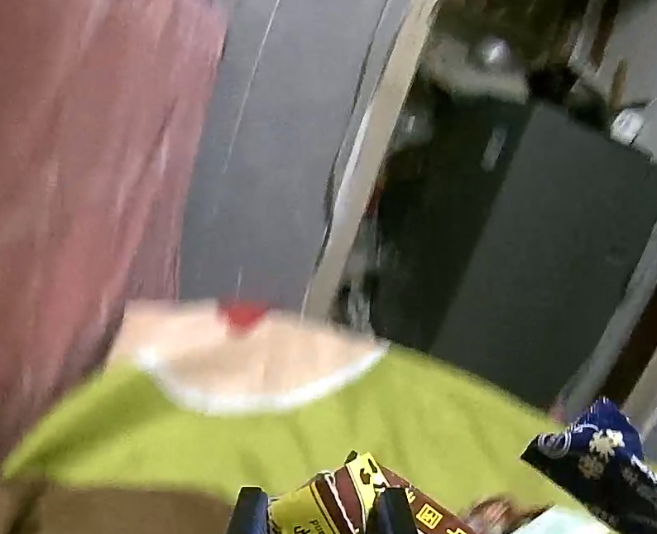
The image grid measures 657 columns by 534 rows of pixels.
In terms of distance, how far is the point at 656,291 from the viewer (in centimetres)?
91.9

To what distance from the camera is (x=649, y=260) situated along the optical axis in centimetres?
113.0

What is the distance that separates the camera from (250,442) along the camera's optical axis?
0.239 metres

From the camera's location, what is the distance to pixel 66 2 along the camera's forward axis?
0.526ft

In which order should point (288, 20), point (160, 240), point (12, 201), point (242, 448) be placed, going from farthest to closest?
point (288, 20)
point (160, 240)
point (242, 448)
point (12, 201)

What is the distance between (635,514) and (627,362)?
99.1 cm

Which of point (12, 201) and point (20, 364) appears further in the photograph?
point (20, 364)

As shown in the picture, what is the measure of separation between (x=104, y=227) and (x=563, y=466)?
27.5 cm

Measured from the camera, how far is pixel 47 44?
6.24 inches

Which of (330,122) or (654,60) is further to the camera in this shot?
(654,60)

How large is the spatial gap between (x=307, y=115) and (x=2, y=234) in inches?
21.03

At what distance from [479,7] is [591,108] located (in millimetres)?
808

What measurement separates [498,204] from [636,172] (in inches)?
15.92

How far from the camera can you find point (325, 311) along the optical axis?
766 mm

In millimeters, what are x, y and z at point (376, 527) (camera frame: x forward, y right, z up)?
(101, 11, -57)

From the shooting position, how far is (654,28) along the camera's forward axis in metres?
1.317

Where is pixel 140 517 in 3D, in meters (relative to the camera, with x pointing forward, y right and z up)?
(0.167, -0.073, -0.093)

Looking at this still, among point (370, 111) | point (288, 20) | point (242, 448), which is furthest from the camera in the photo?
point (370, 111)

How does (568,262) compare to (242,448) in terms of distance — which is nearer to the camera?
(242,448)

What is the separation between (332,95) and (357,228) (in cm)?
19.4

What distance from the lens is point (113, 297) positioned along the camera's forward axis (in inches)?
13.33

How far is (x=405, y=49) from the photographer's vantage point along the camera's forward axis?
2.124 feet

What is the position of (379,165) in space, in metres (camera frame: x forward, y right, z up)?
(0.700, 0.070, 0.144)
